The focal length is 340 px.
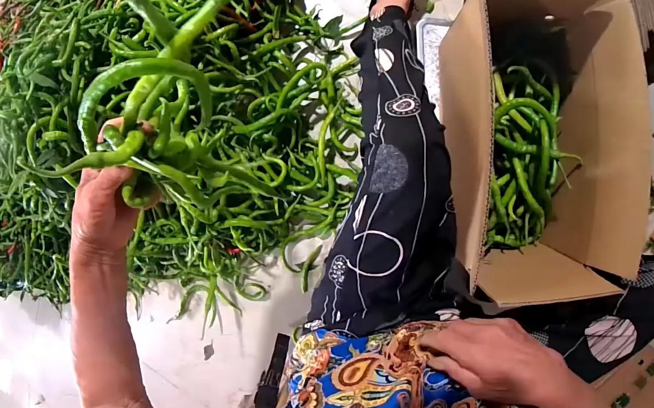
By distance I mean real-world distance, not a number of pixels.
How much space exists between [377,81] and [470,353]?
31.7 centimetres

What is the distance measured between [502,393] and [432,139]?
256 millimetres

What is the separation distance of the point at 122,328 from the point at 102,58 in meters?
0.540

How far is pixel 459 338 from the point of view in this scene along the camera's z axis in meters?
0.281

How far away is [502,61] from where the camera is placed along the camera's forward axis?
422 mm

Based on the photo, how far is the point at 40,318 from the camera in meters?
0.830

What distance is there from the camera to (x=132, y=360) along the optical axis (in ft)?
1.021

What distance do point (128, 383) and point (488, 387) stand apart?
1.187 feet

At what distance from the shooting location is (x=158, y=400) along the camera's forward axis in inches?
33.37

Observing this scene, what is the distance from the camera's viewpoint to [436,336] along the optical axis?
304 mm

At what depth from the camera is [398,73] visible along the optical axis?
0.387 m

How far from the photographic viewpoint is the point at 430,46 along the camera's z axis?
56.2 cm

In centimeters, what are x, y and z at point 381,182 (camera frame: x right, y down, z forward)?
(5.7, -2.2, 35.4)

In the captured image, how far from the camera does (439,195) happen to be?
14.55 inches

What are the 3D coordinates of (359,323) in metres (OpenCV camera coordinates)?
(0.043, 0.147, 0.404)

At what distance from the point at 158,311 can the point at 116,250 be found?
604 millimetres

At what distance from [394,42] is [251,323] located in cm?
66.8

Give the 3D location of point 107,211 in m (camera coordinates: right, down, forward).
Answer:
(-0.192, 0.010, 0.256)
